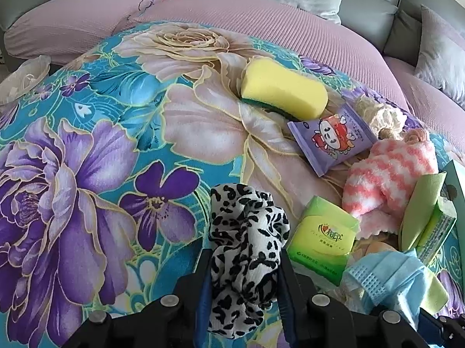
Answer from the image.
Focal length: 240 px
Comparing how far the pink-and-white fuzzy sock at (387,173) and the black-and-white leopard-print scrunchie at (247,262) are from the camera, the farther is the pink-and-white fuzzy sock.
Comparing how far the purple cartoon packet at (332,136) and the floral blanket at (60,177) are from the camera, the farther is the purple cartoon packet.
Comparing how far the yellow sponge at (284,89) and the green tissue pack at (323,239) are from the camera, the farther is the yellow sponge.
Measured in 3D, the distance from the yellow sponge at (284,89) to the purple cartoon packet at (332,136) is 7.1 centimeters.
